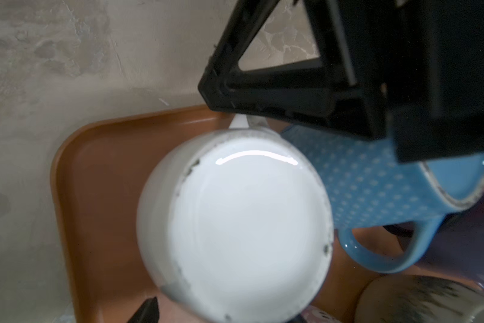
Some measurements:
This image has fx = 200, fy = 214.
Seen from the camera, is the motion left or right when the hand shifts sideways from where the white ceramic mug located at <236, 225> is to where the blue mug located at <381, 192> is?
Right.
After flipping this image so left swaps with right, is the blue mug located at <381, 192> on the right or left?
Left.
